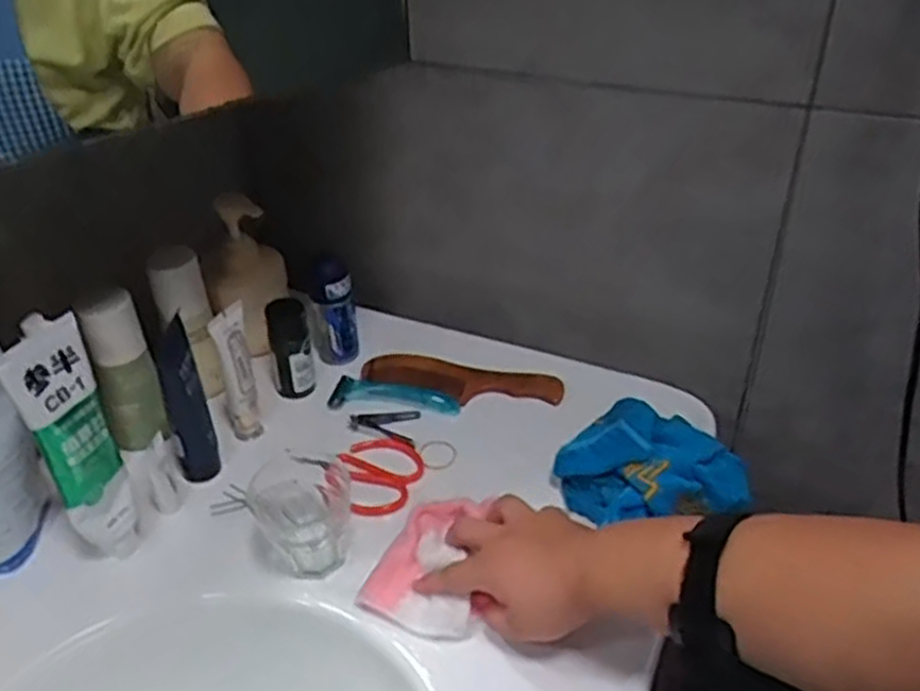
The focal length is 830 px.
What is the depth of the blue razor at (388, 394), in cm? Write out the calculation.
Edges: (328, 399), (460, 406)
Physical size across the line of sight ≈ 11.8 cm
Apparent size = √((460 - 328)² + (406 - 399)²) = 132 px
Depth = focal length × physical size / apparent size = 830 × 11.8 / 132 = 74.2 cm
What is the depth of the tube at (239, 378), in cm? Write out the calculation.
Edges: (224, 309), (247, 440)
Physical size across the line of sight ≈ 10.8 cm
Apparent size = √((247 - 224)² + (440 - 309)²) = 133 px
Depth = focal length × physical size / apparent size = 830 × 10.8 / 133 = 67.4 cm
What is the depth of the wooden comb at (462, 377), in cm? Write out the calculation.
Edges: (362, 368), (563, 399)
Physical size across the line of sight ≈ 18.6 cm
Apparent size = √((563 - 362)² + (399 - 368)²) = 203 px
Depth = focal length × physical size / apparent size = 830 × 18.6 / 203 = 76.0 cm
